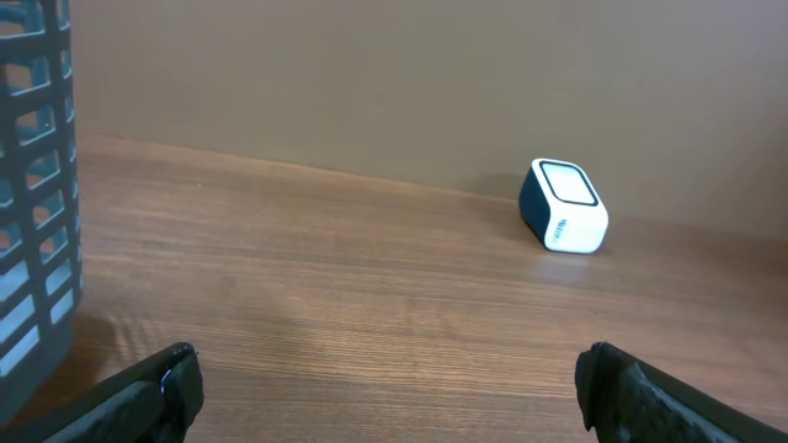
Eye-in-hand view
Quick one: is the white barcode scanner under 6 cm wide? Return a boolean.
false
